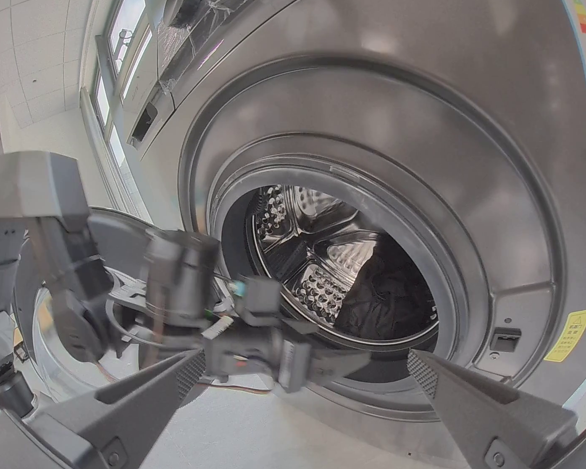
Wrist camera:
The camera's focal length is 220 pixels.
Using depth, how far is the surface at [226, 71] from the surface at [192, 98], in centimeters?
5.9 centimeters.
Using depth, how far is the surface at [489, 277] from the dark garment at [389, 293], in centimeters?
35.9 centimeters.
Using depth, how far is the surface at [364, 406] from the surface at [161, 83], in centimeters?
51.5 centimeters.
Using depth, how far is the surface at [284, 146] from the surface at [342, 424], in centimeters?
54.3 centimeters.
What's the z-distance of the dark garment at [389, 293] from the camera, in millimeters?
444 millimeters.
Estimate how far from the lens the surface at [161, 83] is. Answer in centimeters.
19.0 centimeters.
